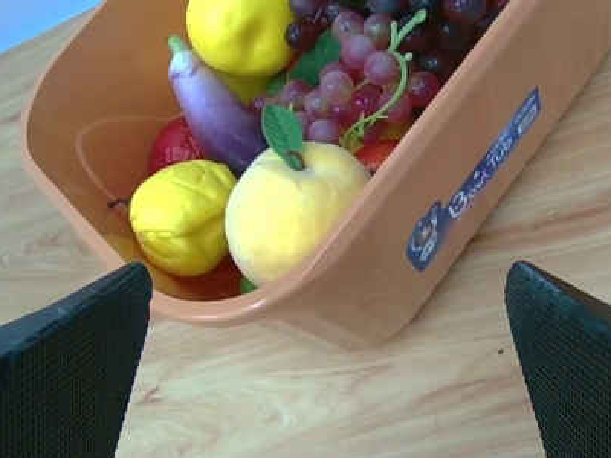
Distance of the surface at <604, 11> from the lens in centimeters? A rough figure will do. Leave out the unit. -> 33
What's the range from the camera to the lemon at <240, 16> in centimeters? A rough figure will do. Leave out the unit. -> 36
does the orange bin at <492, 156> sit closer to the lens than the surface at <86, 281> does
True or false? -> True.
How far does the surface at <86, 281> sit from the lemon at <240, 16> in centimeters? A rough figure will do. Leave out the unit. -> 30
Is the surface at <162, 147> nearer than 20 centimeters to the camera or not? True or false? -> False.
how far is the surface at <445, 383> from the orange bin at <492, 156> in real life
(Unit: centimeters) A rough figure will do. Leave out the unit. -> 14
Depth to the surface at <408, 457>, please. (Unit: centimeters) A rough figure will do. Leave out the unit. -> 36
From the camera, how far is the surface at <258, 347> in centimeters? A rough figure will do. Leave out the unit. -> 43
